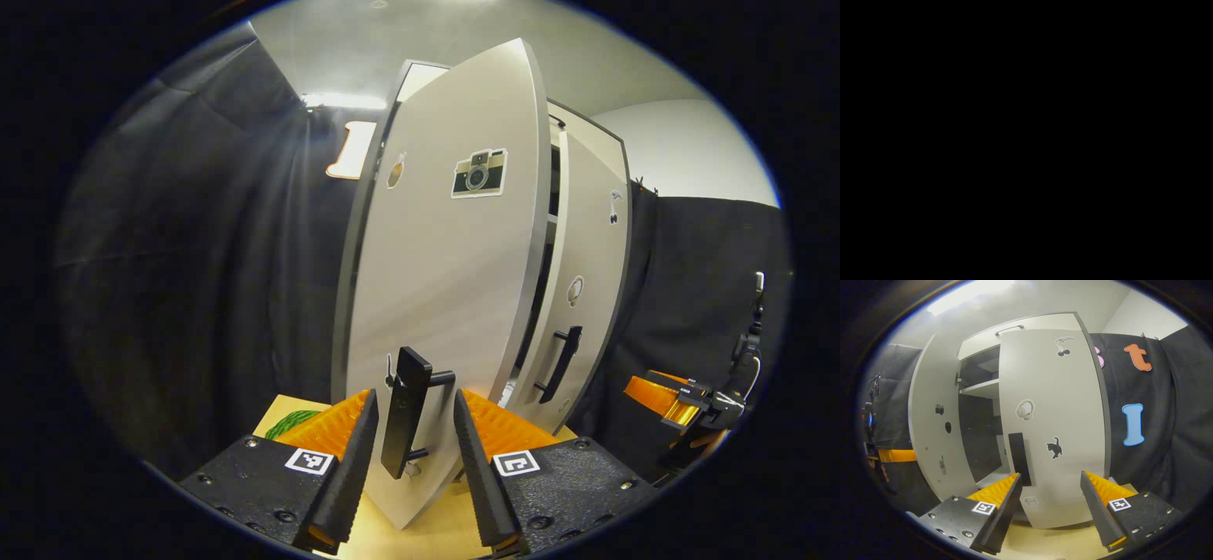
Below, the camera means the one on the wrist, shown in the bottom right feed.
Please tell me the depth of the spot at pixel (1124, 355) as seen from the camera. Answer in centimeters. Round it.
around 60 cm
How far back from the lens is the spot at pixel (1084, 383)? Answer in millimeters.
around 279 mm
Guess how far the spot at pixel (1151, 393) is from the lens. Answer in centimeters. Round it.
around 51 cm
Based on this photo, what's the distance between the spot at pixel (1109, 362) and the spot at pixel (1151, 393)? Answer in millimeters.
around 424 mm
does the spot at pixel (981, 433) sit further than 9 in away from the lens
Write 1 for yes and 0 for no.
1
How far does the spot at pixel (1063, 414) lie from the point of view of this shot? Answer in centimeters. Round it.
around 29 cm
